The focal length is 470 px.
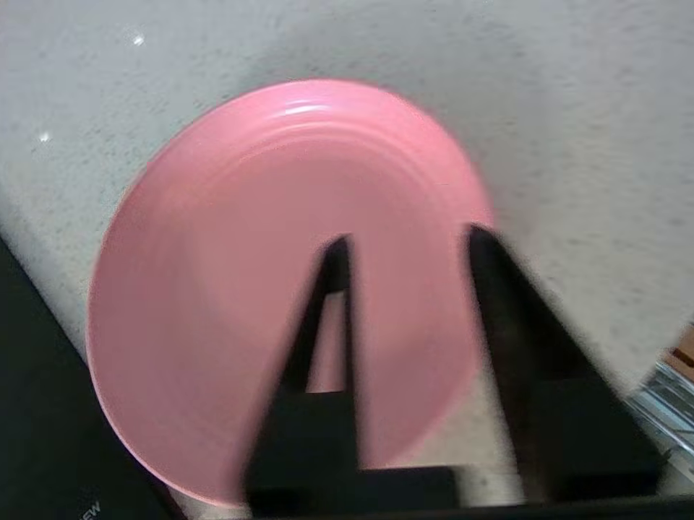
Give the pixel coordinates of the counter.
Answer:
[603, 145]

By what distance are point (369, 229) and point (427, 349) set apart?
0.068m

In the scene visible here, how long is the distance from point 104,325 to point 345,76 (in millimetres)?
185

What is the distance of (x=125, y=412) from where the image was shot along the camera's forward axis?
0.203 meters

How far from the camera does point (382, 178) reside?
23.9 centimetres

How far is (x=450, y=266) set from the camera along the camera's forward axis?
0.211 meters

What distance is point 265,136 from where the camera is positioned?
257 millimetres

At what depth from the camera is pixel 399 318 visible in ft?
0.708

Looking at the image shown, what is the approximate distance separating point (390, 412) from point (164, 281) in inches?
5.23

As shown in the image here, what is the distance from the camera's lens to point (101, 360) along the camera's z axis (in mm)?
211

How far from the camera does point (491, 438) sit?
7.60 inches

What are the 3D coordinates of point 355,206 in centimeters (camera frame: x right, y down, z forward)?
(0.4, -2.7, 24.1)

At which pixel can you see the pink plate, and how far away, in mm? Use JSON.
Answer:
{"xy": [240, 289], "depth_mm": 248}

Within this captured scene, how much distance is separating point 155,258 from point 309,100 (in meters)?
0.112

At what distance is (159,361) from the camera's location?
8.96 inches

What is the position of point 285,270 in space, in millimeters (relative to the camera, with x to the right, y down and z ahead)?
(-31, 5, 245)
